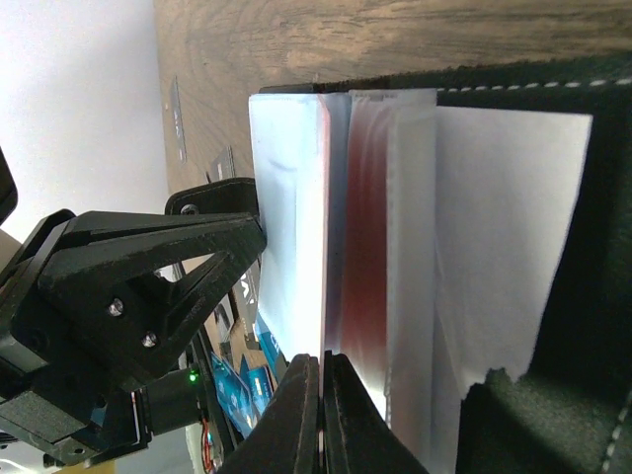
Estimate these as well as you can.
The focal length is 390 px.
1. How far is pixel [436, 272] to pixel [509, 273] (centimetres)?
About 1.7 centimeters
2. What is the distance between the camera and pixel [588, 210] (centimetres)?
About 5.5 centimeters
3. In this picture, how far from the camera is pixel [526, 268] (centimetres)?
About 6.3 centimeters
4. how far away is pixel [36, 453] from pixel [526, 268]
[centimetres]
About 45.0 centimeters
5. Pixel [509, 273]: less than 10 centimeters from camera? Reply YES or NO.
YES
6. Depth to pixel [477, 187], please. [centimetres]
About 6.9 centimeters
